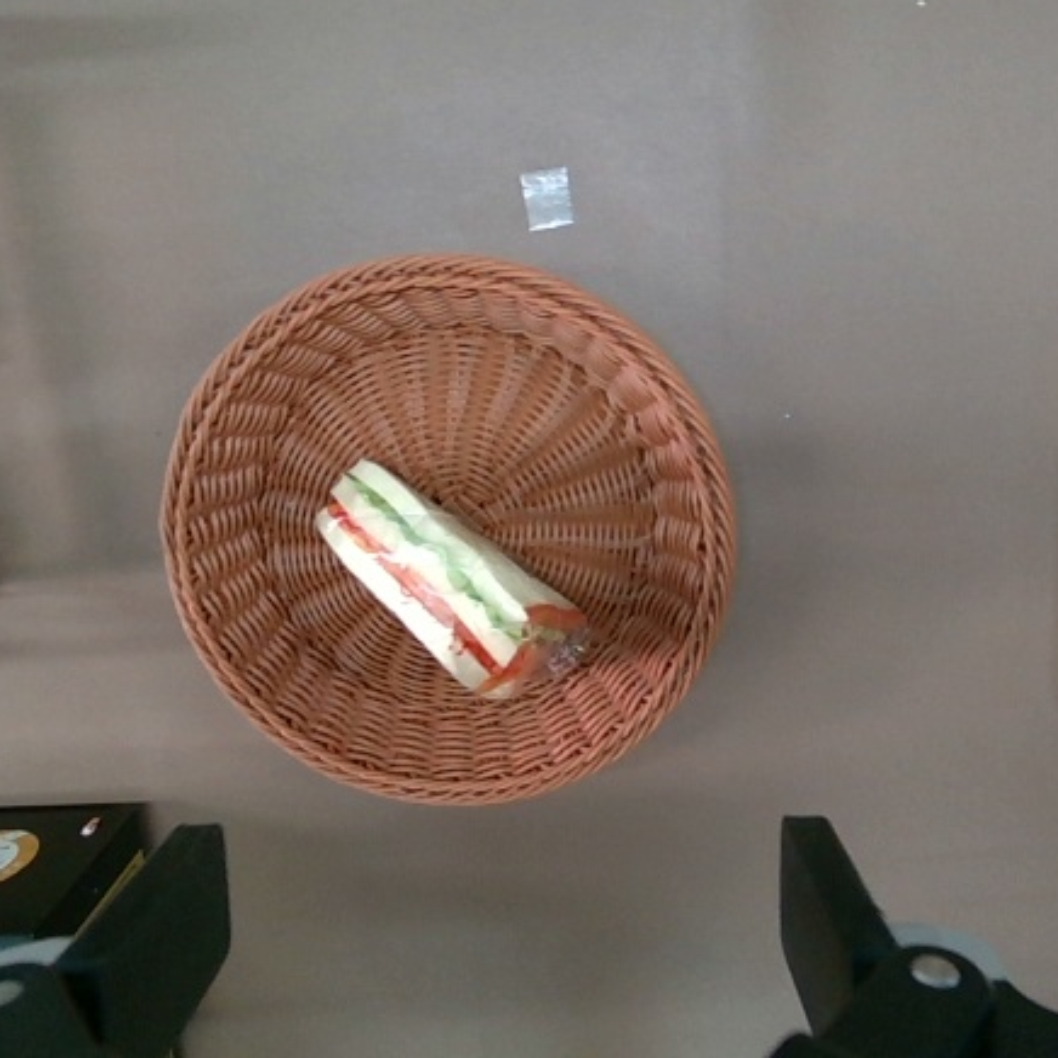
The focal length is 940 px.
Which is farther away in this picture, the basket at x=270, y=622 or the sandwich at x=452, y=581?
the basket
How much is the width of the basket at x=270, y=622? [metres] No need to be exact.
About 0.30 metres across.
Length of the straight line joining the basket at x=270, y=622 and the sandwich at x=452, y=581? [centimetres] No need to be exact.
I get 14 centimetres.
